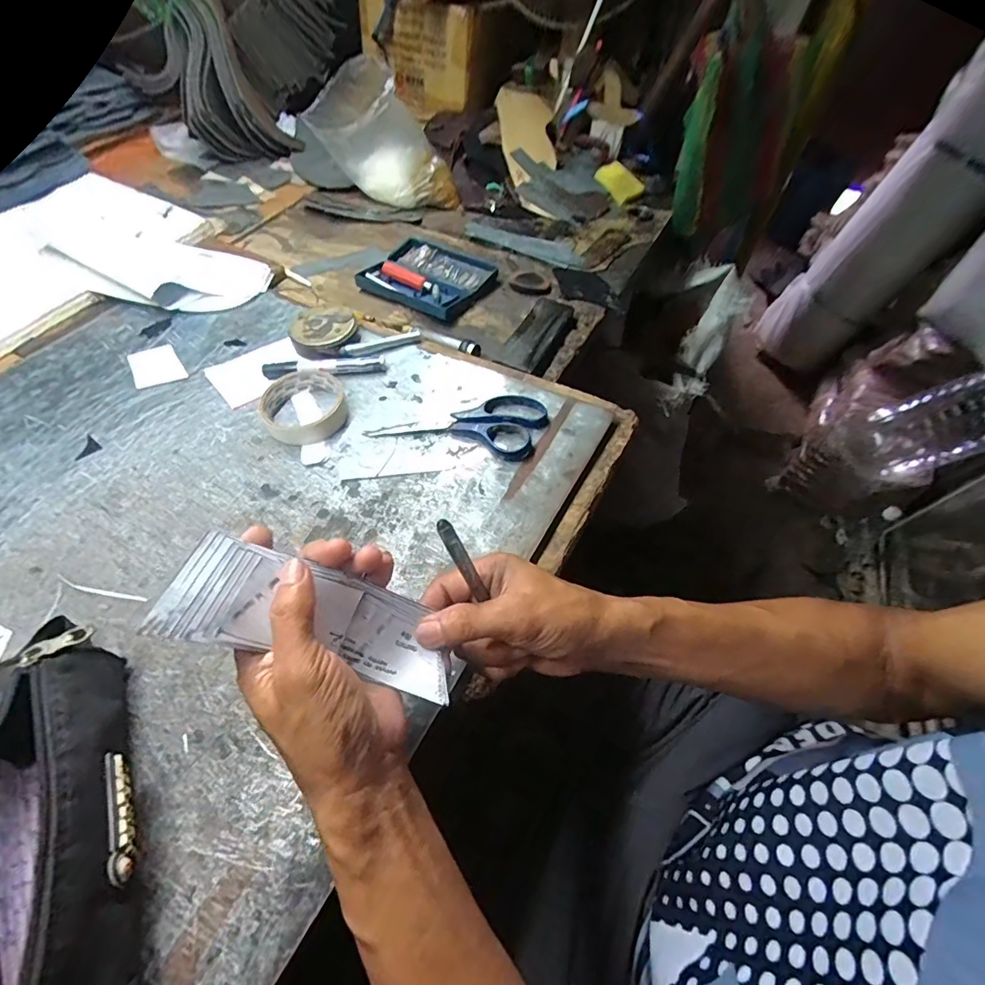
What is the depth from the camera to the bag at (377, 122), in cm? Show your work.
Edge pixels: (305, 178), (452, 178)
True span parallel to the image plane: about 23.0 cm
Apparent span = 452 - 305 = 147 px
Focal length: about 500 px
Depth = focal length * true span / apparent span = 500 * 23.0 / 147 = 78.2 cm
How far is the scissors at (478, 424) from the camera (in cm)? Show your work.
Edge pixels: (366, 432), (525, 460)
True span parallel to the image plane: about 16.1 cm
Apparent span = sqrt((525 - 366)^2 + (460 - 432)^2) = 161 px
Depth = focal length * true span / apparent span = 500 * 16.1 / 161 = 50.0 cm
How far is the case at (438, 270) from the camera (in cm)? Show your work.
Edge pixels: (355, 282), (497, 270)
True span parallel to the image plane: about 19.8 cm
Apparent span = sqrt((497 - 355)^2 + (282 - 270)^2) = 143 px
Depth = focal length * true span / apparent span = 500 * 19.8 / 143 = 69.2 cm
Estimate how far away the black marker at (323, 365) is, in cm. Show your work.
Edge pixels: (261, 371), (385, 364)
True span parallel to the image plane: about 13.6 cm
Apparent span = sqrt((385 - 261)^2 + (371 - 364)^2) = 124 px
Depth = focal length * true span / apparent span = 500 * 13.6 / 124 = 54.8 cm
